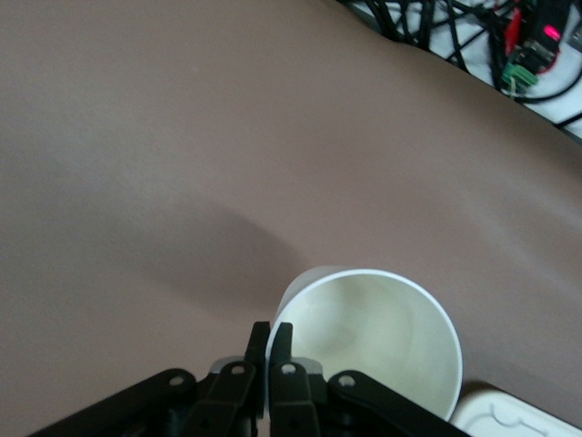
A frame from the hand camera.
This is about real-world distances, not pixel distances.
Distance of the point at (1, 253) relative to the point at (97, 417)? Tell me briefly. It comes to 24.8cm.
Distance of the point at (74, 63) relative to the point at (215, 417)? Tell me briefly. It comes to 30.9cm.
Distance of the point at (456, 301) relative to the point at (566, 38)? Tell me briefly. It comes to 25.2cm.
Quick one: depth of the point at (189, 325)? Tell me briefly. It's about 27.5cm away.
What's the camera's distance to the point at (566, 38)? Tell me briefly. Close to 31.0cm.
Tell me the distance from the viewpoint to the point at (1, 253). Tell me briefly. Depth: 27.0cm.
Please tell me the depth of the point at (456, 301) as seen from the camera. Tell me briefly. Maybe 29.0cm.
